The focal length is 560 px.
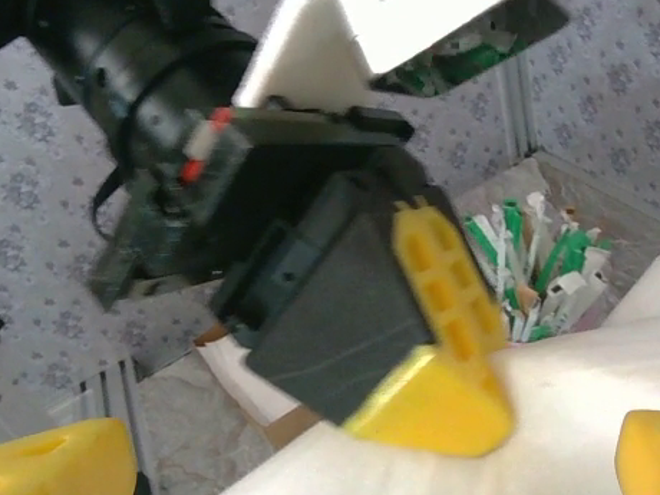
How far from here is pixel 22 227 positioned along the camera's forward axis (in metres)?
0.703

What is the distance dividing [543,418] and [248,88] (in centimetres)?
11.0

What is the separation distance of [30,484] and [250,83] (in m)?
0.099

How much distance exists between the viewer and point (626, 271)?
67.0 cm

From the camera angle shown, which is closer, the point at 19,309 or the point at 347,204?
the point at 347,204

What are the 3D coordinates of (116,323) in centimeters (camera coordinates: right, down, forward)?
(-30.1, 10.8, 82.1)

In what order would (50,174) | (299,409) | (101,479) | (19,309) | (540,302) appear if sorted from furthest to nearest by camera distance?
(19,309) → (50,174) → (299,409) → (540,302) → (101,479)

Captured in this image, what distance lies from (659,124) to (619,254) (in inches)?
6.87

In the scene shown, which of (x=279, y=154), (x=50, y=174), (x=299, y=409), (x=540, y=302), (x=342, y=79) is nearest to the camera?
(x=279, y=154)

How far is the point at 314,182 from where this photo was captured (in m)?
0.144

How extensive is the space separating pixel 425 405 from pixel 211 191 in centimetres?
6.9

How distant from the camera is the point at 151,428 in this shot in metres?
0.734

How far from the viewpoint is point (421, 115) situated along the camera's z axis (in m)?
0.861

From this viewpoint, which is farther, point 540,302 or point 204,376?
point 204,376

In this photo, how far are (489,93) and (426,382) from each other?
850 mm

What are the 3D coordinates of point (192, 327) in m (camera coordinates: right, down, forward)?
(-0.208, 0.122, 0.877)

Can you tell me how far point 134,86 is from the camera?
162 millimetres

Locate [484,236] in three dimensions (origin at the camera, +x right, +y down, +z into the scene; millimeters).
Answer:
(142, -11, 508)

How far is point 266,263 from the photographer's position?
0.510 ft

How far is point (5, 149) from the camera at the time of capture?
653 millimetres

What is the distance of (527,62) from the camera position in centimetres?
85.4

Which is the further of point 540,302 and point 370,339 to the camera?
point 540,302
